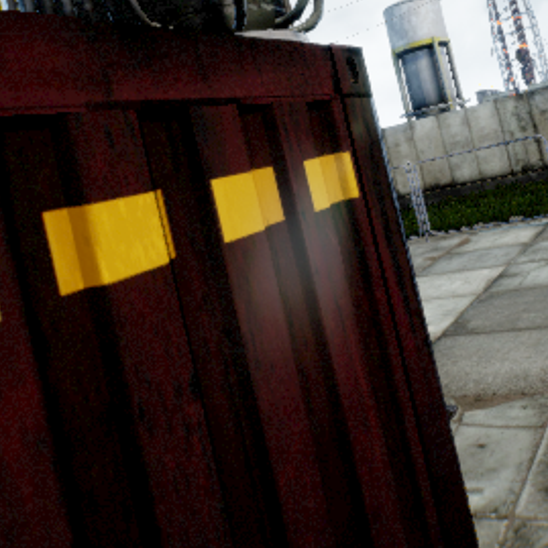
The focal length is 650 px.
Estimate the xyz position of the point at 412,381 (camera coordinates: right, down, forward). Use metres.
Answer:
(0.49, 0.36, 2.36)

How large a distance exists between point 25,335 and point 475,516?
14.2 ft

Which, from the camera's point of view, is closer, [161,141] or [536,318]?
[161,141]

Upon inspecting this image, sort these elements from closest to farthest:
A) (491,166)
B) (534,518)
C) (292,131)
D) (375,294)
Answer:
1. (292,131)
2. (375,294)
3. (534,518)
4. (491,166)

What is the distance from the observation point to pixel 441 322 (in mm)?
9621

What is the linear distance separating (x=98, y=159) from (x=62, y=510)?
628mm

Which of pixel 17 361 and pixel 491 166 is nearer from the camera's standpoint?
pixel 17 361

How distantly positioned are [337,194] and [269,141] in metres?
0.39

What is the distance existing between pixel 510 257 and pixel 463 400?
678 centimetres

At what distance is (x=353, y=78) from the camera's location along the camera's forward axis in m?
2.33

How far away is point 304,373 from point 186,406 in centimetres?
49

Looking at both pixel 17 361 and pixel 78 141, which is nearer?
pixel 17 361

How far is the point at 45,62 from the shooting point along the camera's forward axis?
4.16 feet

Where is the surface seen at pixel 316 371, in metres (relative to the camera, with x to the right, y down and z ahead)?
(0.13, 0.26, 1.96)

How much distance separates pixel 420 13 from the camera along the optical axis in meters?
41.2

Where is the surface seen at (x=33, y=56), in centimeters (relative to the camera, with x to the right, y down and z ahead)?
(-46, -42, 125)

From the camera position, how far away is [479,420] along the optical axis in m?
6.20

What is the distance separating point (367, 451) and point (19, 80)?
145 centimetres

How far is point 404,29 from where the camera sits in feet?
137

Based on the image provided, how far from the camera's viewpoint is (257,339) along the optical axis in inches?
67.5

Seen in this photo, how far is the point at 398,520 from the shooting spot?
2.19 m

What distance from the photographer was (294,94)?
1973mm

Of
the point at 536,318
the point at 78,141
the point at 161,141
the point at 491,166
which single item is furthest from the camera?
the point at 491,166
